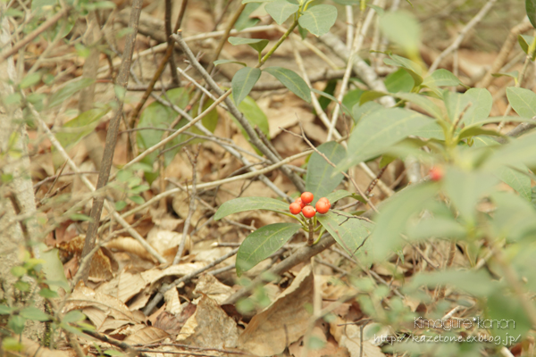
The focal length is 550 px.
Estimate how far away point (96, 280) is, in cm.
52.1
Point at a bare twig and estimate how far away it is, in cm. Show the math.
Position in the image: (238, 113)
Endpoints: (172, 35), (301, 190)
Size in the image = √((301 - 172)² + (190 - 35)²) = 202 px
Real size ≈ 18.2 cm
Depth = focal length × real size / size in the image = 550 × 18.2 / 202 = 49.6 cm
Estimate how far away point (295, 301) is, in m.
0.48
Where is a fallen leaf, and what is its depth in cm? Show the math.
Position in the image: (209, 327)
Endpoints: (184, 324), (238, 330)
Size in the image = √((238 - 184)² + (330 - 324)²) = 54 px
Real size ≈ 4.5 cm
Depth = focal length × real size / size in the image = 550 × 4.5 / 54 = 45.8 cm
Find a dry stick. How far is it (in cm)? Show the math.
Position in the image: (220, 182)
Endpoints: (121, 216), (311, 152)
Size in the image = √((311 - 121)² + (216 - 152)²) = 200 px
Real size ≈ 19.6 cm
Depth = focal length × real size / size in the image = 550 × 19.6 / 200 = 53.9 cm
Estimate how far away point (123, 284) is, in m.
0.50
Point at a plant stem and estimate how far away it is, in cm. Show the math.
Position in the image: (278, 44)
Endpoints: (256, 67), (297, 20)
Size in the image = √((297 - 256)² + (67 - 20)²) = 62 px
Real size ≈ 5.1 cm
Depth = focal length × real size / size in the image = 550 × 5.1 / 62 = 45.2 cm
